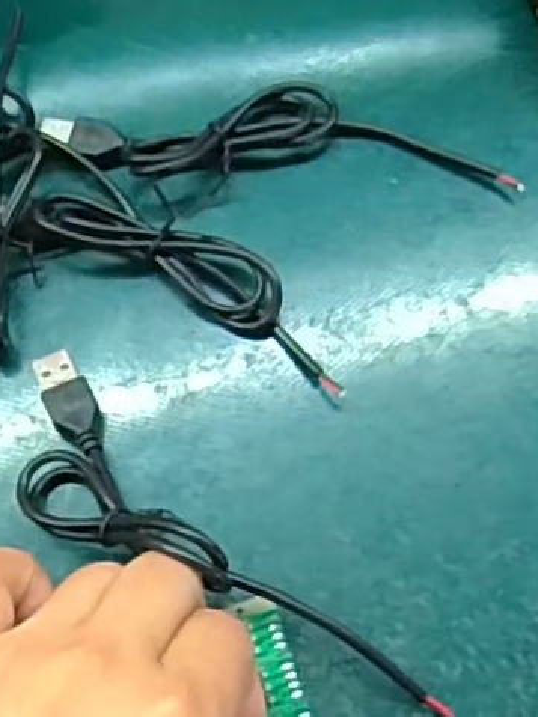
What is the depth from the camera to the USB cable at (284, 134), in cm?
31.0
